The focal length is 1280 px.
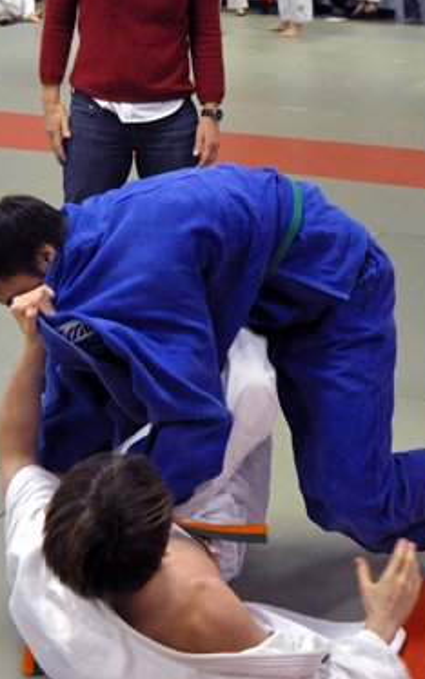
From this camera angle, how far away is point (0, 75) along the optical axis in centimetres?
1007

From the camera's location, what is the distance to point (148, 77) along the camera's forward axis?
3.89 m

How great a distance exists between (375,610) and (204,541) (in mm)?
362

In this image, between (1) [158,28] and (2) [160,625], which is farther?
(1) [158,28]

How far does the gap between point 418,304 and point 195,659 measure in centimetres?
295

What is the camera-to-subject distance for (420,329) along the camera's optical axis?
15.2ft

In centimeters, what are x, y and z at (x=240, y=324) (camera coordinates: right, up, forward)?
(5, 3, 250)

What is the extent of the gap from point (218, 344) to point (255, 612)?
536 millimetres

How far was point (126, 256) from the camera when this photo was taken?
2.34m

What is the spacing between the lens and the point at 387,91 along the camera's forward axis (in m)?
9.74

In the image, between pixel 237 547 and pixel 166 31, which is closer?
pixel 237 547

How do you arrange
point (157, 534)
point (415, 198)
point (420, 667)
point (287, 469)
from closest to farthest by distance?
point (157, 534) → point (420, 667) → point (287, 469) → point (415, 198)

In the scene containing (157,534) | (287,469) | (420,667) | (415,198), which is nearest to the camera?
(157,534)

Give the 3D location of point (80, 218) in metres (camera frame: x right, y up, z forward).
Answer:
(-0.25, 0.23, 2.46)

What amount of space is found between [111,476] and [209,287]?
519 mm

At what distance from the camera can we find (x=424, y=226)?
604 centimetres

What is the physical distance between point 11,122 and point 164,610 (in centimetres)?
644

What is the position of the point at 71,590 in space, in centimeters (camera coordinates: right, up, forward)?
(-24, -42, 213)

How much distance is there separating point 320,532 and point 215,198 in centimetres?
109

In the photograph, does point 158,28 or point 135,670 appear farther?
point 158,28

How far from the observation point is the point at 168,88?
392cm

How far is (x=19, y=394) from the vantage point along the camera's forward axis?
8.57 ft

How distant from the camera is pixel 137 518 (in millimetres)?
2042
